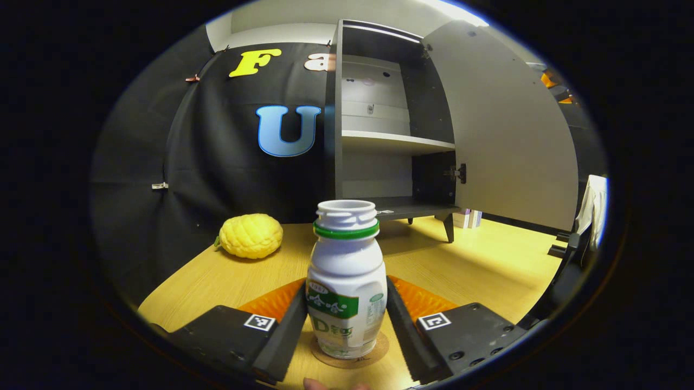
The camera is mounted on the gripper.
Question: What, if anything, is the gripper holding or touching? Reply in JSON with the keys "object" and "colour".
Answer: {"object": "bottle", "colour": "white and green"}

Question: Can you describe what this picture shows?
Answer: A wide-angle view shows a gripper around a white bottle on a wooden table, with a bumpy yellow object, an open cabinet and a black cloth with colourful letters behind it.

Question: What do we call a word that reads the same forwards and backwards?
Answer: A word that reads the same in both directions is called a palindrome.

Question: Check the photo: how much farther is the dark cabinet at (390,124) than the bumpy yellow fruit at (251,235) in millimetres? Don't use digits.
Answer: Two hundred ninety-six millimetres

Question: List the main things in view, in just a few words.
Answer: Bottle, yellow fruit-like object, open cabinet, letters, black cloth, table, gripper.

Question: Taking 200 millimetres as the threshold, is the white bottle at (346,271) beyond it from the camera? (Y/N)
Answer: N

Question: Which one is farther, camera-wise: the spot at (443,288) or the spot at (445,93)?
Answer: The spot at (445,93)

